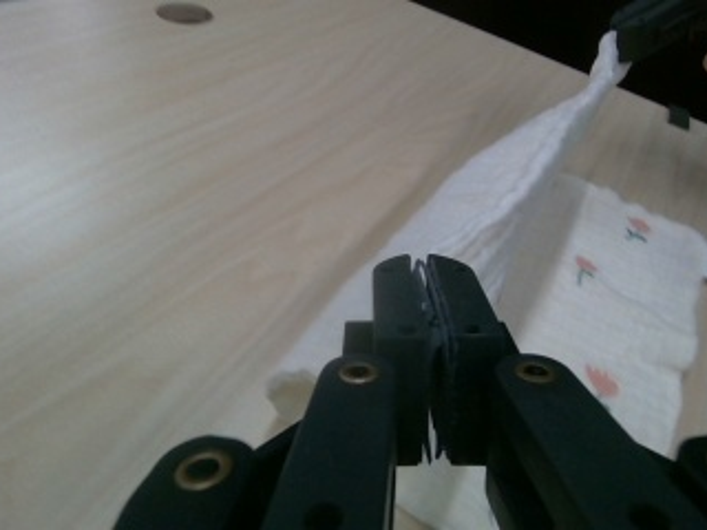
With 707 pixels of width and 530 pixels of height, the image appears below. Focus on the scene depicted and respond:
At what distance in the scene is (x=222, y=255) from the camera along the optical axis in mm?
251

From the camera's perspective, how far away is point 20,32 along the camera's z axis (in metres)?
0.374

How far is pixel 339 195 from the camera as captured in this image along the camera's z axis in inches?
11.73

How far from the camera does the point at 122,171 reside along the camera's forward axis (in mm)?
283

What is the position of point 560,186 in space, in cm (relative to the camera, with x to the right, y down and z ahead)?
(15.2, -5.8, 34.5)

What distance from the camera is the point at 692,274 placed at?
299 mm

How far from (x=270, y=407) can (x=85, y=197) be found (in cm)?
16.0

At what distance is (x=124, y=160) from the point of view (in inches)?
11.45

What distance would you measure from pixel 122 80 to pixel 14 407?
252mm

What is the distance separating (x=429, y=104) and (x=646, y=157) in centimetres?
19.1

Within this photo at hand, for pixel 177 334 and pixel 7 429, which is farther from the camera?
pixel 177 334

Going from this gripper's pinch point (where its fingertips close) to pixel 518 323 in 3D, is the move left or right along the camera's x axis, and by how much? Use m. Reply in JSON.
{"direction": "right", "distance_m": 0.072}

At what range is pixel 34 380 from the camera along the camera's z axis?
0.191m

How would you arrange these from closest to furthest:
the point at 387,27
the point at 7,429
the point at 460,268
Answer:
the point at 460,268
the point at 7,429
the point at 387,27

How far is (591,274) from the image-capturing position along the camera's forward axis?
0.283 m

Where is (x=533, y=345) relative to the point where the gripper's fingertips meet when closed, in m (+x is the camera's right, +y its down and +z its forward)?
(0.077, 0.033, 0.126)

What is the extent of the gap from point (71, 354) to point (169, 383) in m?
0.042

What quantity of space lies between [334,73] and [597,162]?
230 mm

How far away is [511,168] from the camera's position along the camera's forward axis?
19.9cm

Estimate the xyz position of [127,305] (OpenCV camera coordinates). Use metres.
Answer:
(-0.102, 0.018, 0.221)

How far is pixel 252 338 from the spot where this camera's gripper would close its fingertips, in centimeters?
12.5

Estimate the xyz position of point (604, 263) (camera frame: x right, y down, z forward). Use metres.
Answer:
(0.156, -0.001, 0.291)

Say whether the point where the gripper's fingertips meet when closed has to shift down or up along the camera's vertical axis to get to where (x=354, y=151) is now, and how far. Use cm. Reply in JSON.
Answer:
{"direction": "up", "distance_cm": 8.6}

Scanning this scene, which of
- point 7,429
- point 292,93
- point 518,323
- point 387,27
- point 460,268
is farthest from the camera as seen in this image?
point 387,27

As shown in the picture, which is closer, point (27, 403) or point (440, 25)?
point (27, 403)

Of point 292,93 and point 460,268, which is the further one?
point 292,93

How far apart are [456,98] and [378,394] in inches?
15.50
